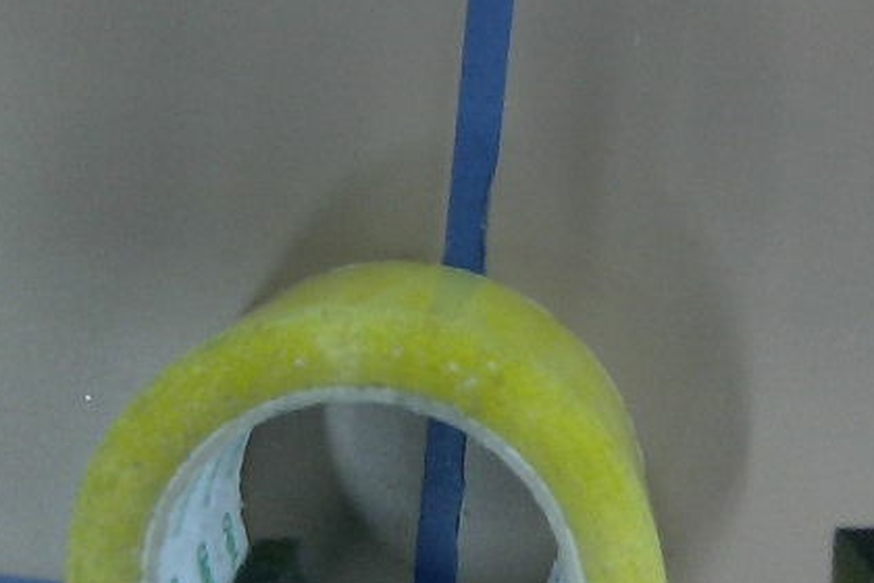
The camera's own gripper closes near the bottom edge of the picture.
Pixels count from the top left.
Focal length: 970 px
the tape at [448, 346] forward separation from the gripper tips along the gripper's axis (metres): 0.007
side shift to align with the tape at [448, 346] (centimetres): 1.9 to the left
